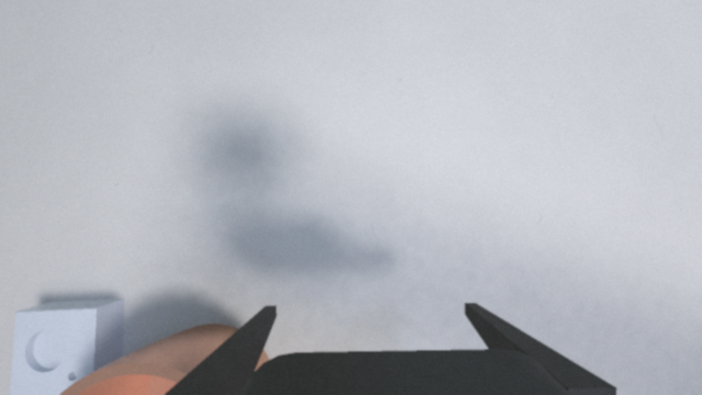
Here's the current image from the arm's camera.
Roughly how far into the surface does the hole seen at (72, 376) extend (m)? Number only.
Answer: 0.004
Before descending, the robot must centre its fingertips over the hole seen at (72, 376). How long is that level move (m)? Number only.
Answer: 0.186
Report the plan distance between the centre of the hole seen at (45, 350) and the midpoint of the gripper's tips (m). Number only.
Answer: 0.200
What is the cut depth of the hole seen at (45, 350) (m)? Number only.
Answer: 0.004
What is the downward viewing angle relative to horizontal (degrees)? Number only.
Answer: 85
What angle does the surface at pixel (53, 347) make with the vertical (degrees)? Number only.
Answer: 90
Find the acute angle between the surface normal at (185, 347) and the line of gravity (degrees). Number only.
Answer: 85
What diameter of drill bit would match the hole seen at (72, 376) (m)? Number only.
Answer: 0.005
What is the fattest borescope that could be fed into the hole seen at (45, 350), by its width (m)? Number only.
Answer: 0.025
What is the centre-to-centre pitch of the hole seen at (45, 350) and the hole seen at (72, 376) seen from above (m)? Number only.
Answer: 0.023
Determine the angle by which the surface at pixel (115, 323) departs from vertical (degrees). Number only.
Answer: 0
